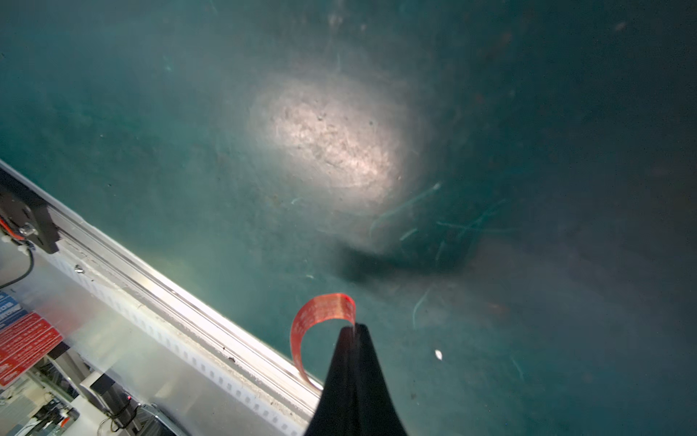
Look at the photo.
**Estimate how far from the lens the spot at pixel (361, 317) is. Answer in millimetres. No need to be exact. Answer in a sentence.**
Measured from the camera, the spot at pixel (361, 317) is 127 mm away.

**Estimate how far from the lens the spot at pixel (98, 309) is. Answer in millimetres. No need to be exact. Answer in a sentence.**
Measured from the camera, the spot at pixel (98, 309) is 303 mm away.

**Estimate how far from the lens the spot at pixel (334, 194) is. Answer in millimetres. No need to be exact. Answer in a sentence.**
Measured from the camera, the spot at pixel (334, 194) is 98 mm away.

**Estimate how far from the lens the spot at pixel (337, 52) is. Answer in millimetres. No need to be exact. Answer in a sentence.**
Measured from the camera, the spot at pixel (337, 52) is 75 mm away.

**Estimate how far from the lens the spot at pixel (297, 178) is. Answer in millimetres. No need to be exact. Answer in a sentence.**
Measured from the camera, the spot at pixel (297, 178) is 102 mm away.

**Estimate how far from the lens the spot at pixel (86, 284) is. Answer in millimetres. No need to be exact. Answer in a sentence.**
Measured from the camera, the spot at pixel (86, 284) is 275 mm away.

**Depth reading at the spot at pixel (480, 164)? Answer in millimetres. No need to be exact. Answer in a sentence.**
The spot at pixel (480, 164) sits 74 mm from the camera.

